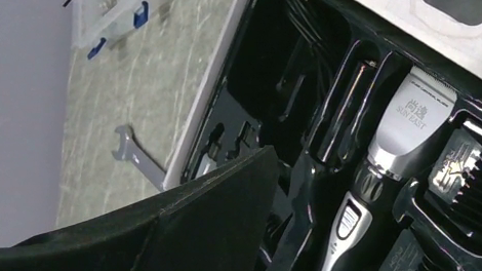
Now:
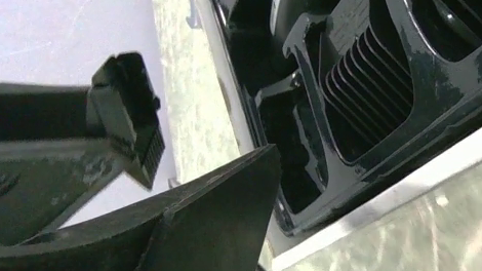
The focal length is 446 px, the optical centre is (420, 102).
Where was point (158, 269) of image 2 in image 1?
on the gripper
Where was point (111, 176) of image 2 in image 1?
hidden
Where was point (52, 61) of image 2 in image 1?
out of view
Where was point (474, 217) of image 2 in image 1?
out of view
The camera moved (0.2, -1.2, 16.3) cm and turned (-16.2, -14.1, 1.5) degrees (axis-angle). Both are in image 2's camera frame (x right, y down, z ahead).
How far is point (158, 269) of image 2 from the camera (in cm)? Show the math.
Match in image 1: it moves with the camera, so can't triangulate
Depth ~ 8.2 cm
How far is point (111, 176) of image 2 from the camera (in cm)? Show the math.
Match in image 1: hidden, so can't triangulate
Depth ~ 17.8 cm
